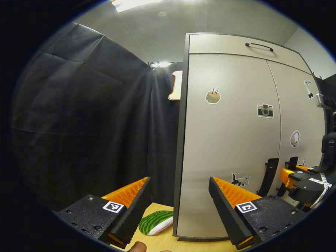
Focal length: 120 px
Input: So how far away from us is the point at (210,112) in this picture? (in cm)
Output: roughly 25.2 cm
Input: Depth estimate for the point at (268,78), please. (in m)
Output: roughly 0.201 m
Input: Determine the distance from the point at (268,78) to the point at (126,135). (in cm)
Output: roughly 78.3 cm
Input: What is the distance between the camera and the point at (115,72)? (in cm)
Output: roughly 58.2 cm
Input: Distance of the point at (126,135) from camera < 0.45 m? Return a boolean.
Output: false
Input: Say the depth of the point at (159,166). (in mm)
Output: roughly 905 mm
